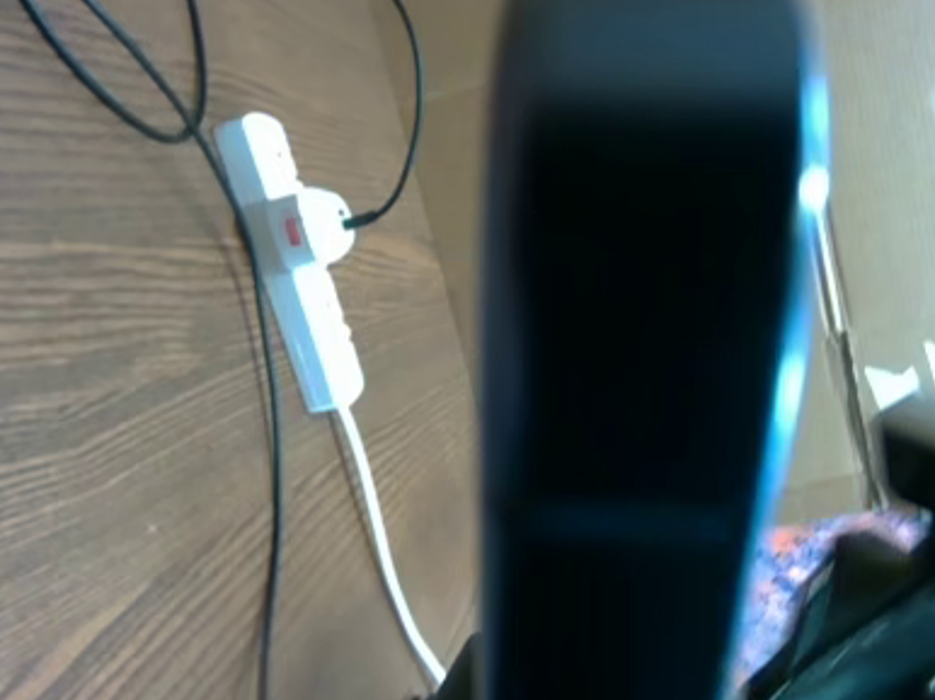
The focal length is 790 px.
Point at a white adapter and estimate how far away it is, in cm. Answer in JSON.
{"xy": [294, 214], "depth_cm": 50.6}
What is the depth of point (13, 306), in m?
0.33
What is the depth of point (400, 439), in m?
0.71
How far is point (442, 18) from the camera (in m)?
0.90
